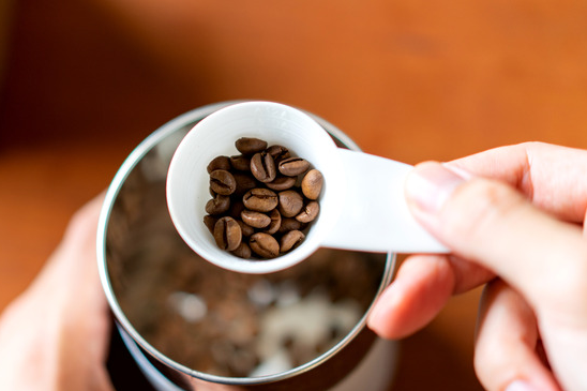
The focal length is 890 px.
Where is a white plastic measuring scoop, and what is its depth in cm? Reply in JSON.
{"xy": [341, 198], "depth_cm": 24.6}
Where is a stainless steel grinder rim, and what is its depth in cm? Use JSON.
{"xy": [116, 304], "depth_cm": 25.5}
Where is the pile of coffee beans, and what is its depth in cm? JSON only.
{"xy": [261, 199], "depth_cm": 26.2}
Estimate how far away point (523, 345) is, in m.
0.261
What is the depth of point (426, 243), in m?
0.251
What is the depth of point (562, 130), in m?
0.367
